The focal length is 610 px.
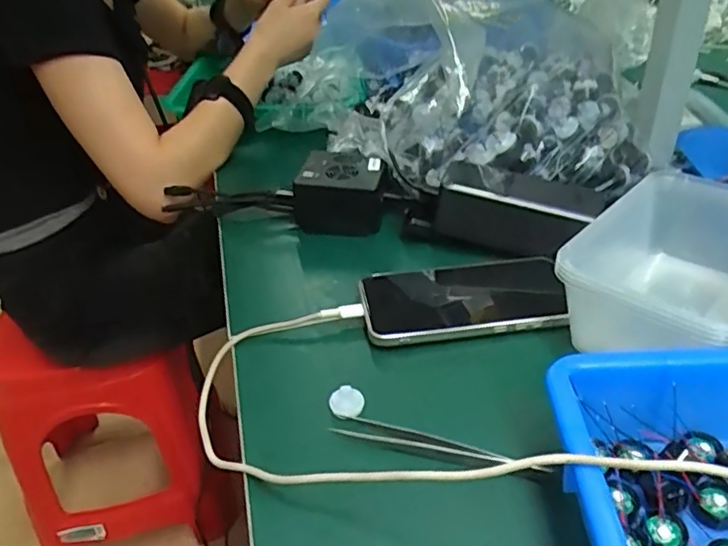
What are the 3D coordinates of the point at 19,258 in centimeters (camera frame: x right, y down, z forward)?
(-43.0, -1.8, 76.3)

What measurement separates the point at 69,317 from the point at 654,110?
2.409 ft

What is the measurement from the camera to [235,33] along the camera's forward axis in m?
0.882

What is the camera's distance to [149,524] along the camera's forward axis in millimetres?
1010

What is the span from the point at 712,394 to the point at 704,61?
852mm

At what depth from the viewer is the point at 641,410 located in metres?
0.325

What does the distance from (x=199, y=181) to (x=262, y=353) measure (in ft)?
0.989

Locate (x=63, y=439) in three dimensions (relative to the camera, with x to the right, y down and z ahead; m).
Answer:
(-0.654, 0.363, 1.330)

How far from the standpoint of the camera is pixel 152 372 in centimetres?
90.1

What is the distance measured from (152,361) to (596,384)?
71.4 cm

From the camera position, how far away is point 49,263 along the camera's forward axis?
75.8 cm

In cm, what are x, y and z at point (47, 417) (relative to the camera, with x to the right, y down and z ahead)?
(-47.5, 21.6, 91.7)

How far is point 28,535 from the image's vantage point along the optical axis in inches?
43.50

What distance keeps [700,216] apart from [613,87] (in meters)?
0.171

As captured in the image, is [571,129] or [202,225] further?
[202,225]

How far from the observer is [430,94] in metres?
0.569

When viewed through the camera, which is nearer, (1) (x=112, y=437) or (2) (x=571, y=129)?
(2) (x=571, y=129)

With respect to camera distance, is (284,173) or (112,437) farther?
(112,437)

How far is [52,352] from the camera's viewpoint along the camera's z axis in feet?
2.782

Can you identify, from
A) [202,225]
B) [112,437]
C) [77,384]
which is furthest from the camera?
[112,437]

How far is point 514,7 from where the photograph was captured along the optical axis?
666mm

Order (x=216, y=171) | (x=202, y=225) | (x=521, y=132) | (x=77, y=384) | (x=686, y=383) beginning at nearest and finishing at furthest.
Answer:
1. (x=686, y=383)
2. (x=521, y=132)
3. (x=202, y=225)
4. (x=216, y=171)
5. (x=77, y=384)

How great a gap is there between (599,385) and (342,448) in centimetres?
14.7
